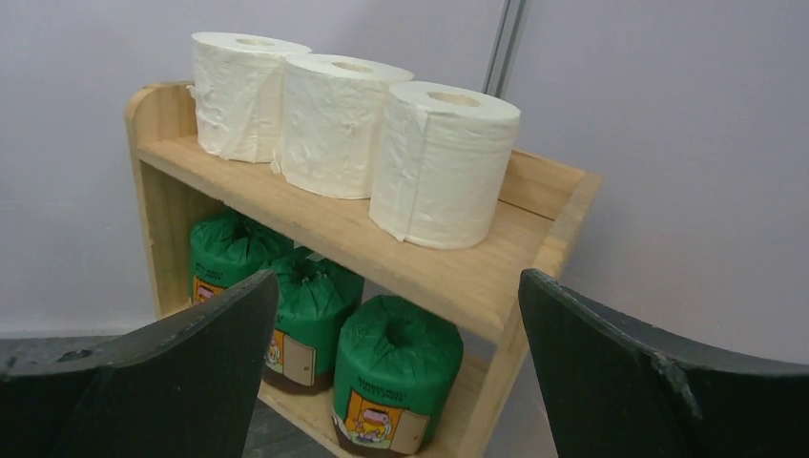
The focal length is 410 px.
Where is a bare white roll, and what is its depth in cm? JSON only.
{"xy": [450, 126], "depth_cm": 26.3}
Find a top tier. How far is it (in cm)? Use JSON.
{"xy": [459, 281], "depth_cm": 27.6}
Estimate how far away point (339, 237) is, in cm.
30.2
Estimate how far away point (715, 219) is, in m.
0.322
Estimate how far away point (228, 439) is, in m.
0.106
